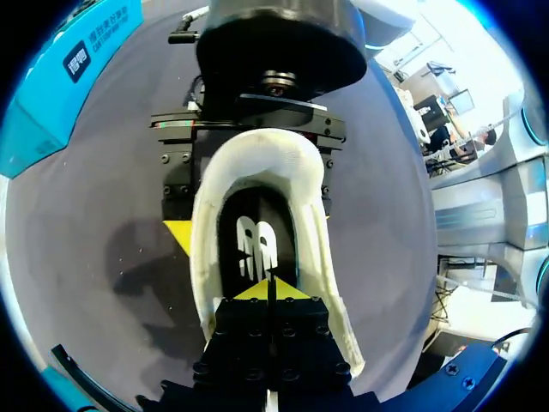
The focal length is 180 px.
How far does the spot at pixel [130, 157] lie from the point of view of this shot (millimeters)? 140 mm
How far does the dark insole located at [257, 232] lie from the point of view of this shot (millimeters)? 131 mm
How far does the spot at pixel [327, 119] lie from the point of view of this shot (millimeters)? 106 mm
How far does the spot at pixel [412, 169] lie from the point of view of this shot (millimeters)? 267 mm
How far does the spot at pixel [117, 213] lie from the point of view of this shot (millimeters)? 130 mm
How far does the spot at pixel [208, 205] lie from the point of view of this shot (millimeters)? 78 mm
